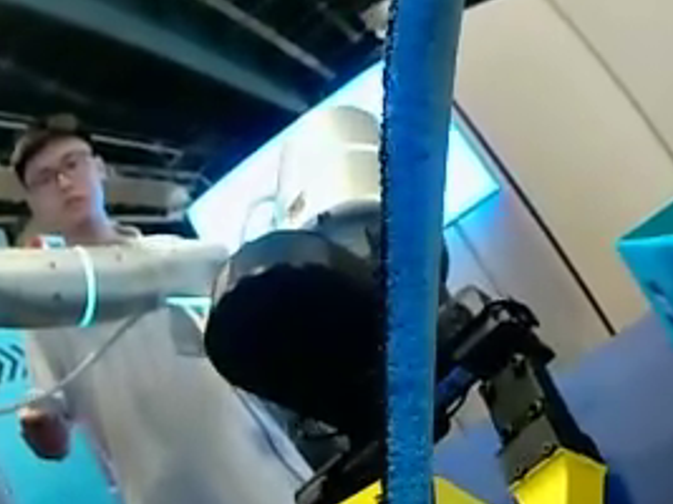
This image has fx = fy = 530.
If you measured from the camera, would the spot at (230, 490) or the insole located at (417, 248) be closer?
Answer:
insole located at (417, 248)
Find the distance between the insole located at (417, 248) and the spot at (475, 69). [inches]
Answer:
79.7
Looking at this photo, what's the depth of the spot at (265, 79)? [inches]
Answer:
236.5
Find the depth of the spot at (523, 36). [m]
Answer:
1.916
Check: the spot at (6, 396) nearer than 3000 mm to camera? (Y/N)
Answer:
Y
